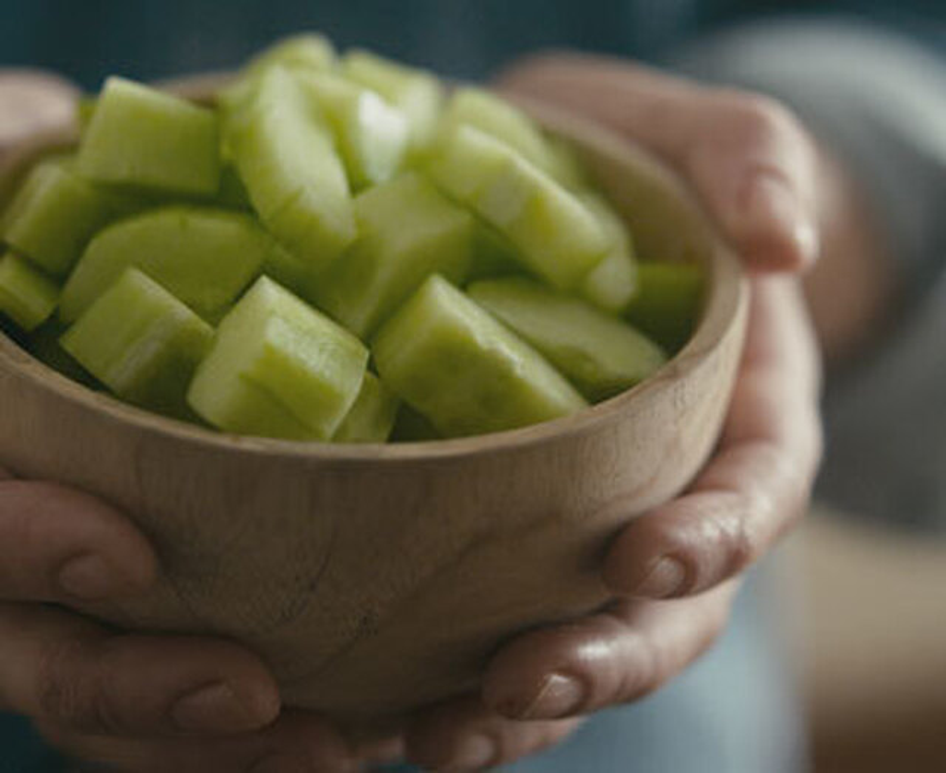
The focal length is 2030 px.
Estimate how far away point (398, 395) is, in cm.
33.8
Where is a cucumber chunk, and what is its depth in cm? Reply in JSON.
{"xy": [467, 367], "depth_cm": 33.0}
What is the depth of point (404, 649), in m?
0.331
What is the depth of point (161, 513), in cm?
31.3
